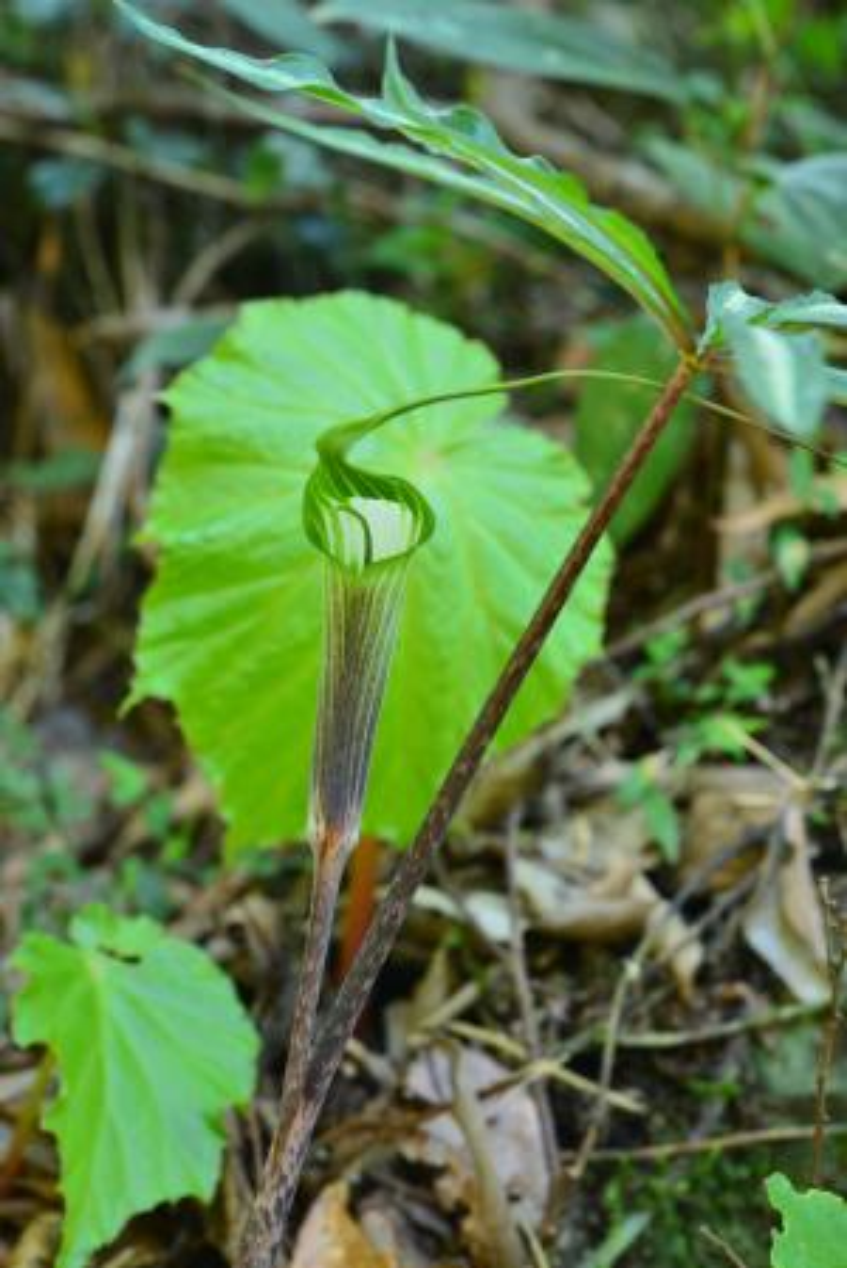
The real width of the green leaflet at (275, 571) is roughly 14.1 cm.
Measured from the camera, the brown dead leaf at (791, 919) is 72.4 cm away.
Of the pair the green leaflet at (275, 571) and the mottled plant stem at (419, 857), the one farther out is the green leaflet.
